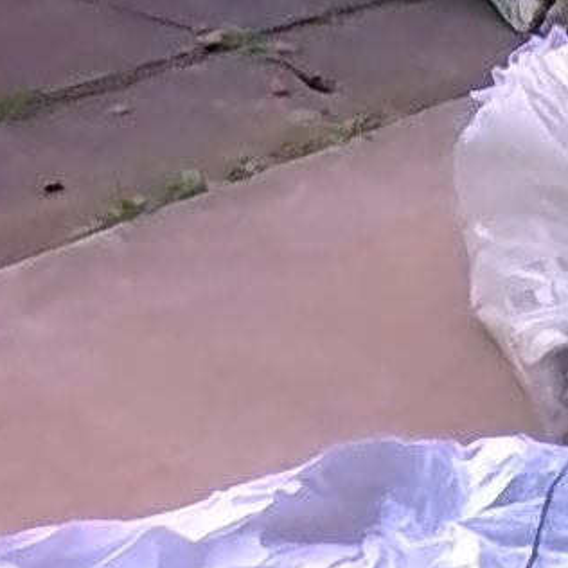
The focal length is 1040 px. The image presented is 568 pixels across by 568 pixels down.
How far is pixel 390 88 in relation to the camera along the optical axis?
1.931 m

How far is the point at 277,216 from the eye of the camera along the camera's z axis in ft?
4.902

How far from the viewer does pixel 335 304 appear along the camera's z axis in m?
1.310

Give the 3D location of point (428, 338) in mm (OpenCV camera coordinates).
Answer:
(177, 67, 1264)

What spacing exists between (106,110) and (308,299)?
0.663 metres

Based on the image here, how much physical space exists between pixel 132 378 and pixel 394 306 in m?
0.341

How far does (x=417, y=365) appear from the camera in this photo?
122.7 centimetres

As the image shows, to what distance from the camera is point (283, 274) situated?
137.9cm

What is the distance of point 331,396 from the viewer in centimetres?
117.2

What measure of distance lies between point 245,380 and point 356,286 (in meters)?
0.238

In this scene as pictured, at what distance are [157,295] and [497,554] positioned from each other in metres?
0.595

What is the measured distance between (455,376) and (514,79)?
0.413 m

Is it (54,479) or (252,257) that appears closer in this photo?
(54,479)

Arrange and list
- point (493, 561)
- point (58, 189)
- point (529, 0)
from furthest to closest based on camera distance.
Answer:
point (529, 0), point (58, 189), point (493, 561)

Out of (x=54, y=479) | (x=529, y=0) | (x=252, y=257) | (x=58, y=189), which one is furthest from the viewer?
(x=529, y=0)

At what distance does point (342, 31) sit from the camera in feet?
6.931

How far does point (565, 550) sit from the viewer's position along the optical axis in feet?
3.173

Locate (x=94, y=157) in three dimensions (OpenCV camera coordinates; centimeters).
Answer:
(-29.8, -19.8, 166.9)

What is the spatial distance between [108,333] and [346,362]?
29.6cm

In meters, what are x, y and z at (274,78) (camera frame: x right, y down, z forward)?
(-0.017, -0.372, 1.917)

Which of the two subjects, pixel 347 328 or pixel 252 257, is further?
pixel 252 257

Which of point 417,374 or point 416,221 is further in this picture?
point 416,221

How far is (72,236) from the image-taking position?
148.6 cm
